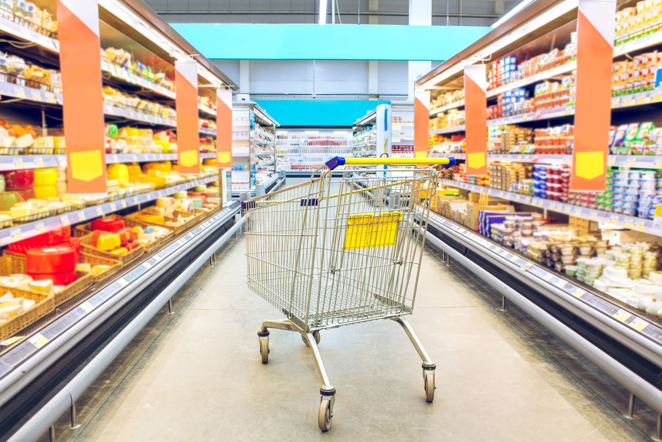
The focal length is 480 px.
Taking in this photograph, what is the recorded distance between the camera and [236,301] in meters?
3.88

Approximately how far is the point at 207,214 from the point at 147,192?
1.64m

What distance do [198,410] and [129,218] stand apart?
2347 mm

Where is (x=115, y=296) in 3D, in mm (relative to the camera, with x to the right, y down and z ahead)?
(-1152, 401, 2557)

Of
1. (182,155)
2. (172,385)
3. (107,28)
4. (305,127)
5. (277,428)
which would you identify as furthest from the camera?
(305,127)

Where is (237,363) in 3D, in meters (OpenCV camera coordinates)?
(-0.54, 0.81, 2.73)

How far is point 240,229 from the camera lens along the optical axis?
23.6ft

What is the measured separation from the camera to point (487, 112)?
4.74 metres

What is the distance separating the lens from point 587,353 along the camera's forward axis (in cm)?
225

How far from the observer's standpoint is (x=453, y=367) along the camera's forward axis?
2666mm

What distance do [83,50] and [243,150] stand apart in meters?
5.68

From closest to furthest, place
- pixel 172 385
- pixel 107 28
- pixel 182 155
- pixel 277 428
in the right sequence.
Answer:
pixel 277 428 < pixel 172 385 < pixel 107 28 < pixel 182 155

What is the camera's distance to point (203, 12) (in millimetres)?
18281

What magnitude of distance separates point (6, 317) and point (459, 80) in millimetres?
5292

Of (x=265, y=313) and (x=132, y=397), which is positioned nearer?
(x=132, y=397)

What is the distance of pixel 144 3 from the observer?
10.9ft

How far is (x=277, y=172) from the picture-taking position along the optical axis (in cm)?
1562

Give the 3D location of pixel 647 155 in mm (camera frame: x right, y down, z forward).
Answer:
(1705, -352, 2572)

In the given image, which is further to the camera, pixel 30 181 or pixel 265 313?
pixel 265 313

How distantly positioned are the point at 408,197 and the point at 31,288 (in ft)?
6.24

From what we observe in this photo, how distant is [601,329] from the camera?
2.25 m

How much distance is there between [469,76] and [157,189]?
2.96 metres

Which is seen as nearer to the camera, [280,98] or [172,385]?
[172,385]
